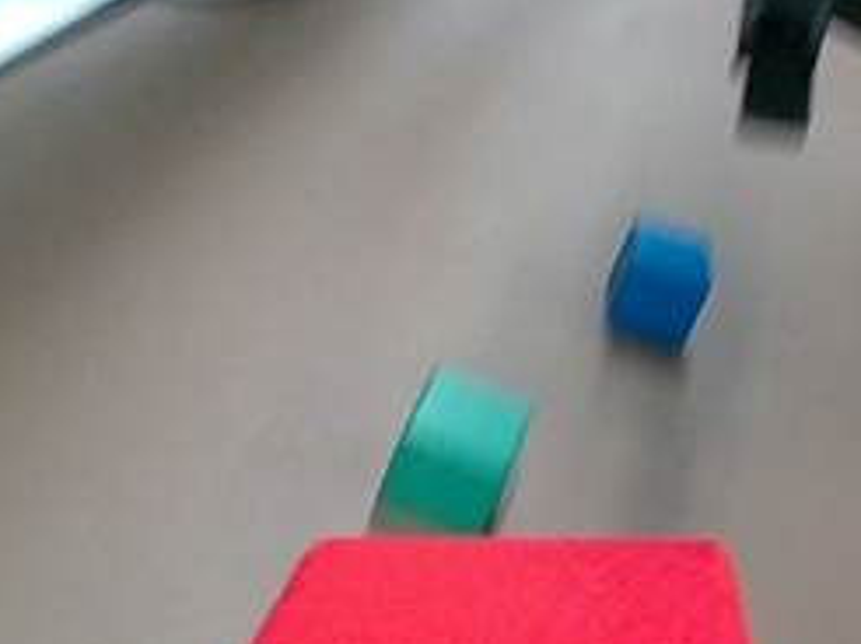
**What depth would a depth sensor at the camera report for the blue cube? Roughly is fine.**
791 mm

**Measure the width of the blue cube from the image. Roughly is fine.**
57 mm

